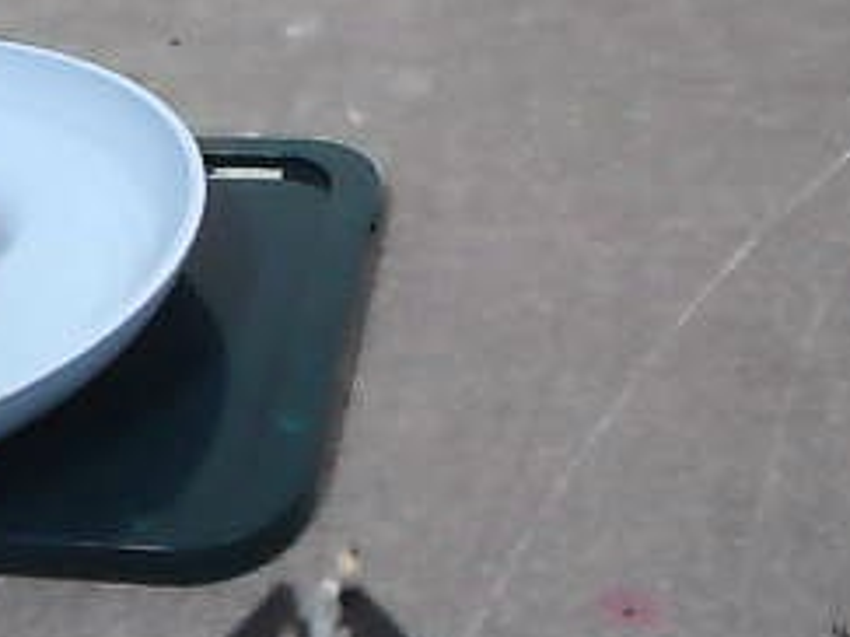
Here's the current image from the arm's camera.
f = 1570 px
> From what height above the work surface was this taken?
approximately 212mm
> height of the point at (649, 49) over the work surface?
approximately 0mm
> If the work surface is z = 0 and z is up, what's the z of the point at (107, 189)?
approximately 19mm
